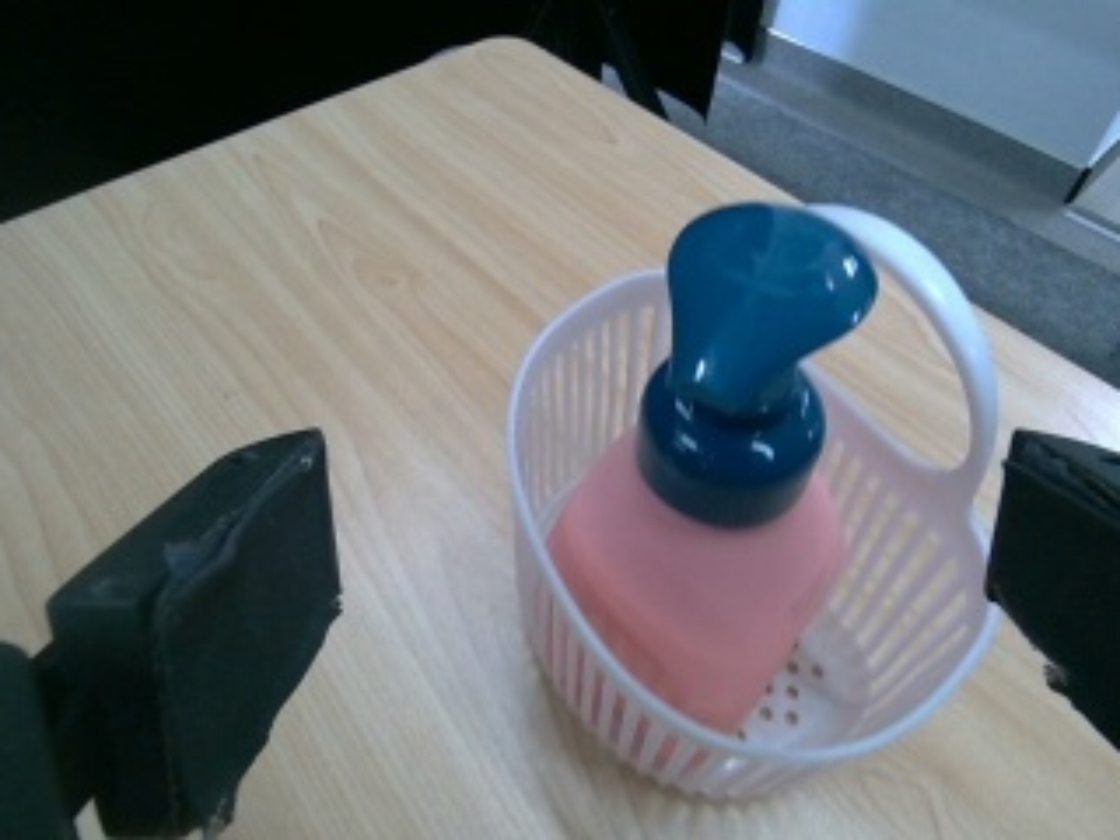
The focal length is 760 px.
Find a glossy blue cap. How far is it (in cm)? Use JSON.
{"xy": [771, 281], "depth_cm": 11.5}
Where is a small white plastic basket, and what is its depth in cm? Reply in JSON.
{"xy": [890, 645], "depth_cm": 22.1}
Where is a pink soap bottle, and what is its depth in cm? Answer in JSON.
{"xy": [694, 540], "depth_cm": 15.7}
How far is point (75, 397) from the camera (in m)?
0.32
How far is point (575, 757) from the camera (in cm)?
23.4
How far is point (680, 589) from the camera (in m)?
0.16
